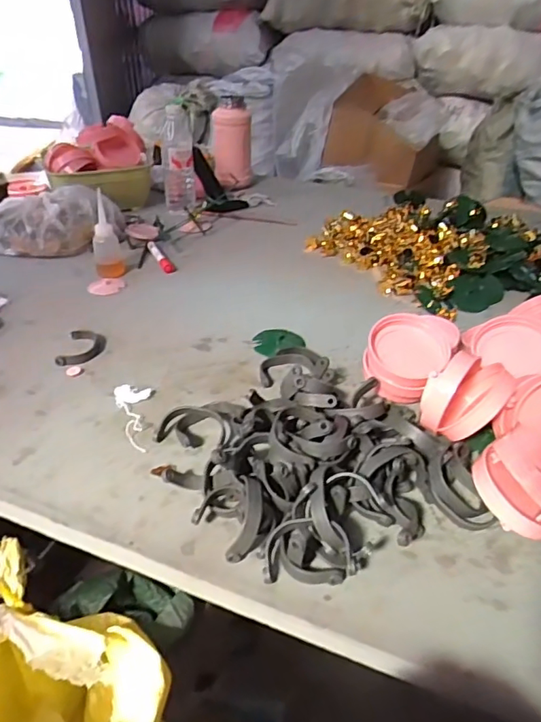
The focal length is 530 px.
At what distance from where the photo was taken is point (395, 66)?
2.518m

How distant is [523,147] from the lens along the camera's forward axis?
83.03 inches

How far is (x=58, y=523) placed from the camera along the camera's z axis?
0.514 metres

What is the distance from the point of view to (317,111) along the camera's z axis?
2507mm

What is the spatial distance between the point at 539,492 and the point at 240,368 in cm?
39.1

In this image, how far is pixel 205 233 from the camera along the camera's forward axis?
1.118 meters

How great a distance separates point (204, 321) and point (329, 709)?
71.8 cm

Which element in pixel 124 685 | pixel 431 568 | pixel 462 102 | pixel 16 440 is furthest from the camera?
pixel 462 102

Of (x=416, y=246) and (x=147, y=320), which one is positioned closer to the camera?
(x=147, y=320)

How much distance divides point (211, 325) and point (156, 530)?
388 mm

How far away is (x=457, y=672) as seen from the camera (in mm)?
402

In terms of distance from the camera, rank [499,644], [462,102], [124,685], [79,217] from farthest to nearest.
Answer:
1. [462,102]
2. [79,217]
3. [124,685]
4. [499,644]

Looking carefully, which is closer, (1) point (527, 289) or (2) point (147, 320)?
(2) point (147, 320)

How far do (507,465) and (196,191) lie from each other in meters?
0.930

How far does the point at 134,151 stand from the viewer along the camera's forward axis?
1.174 metres

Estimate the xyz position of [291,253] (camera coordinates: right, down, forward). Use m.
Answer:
(0.043, -0.215, 1.051)

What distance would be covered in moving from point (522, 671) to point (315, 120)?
254.6 centimetres

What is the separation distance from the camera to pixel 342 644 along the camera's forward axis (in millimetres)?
425

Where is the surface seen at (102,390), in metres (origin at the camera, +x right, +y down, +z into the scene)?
(-0.216, 0.038, 0.679)

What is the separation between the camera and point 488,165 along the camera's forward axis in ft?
7.616

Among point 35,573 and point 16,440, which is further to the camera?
point 35,573

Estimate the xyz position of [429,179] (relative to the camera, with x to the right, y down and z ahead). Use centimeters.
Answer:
(78.1, -89.1, 258.2)

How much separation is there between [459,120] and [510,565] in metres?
2.471
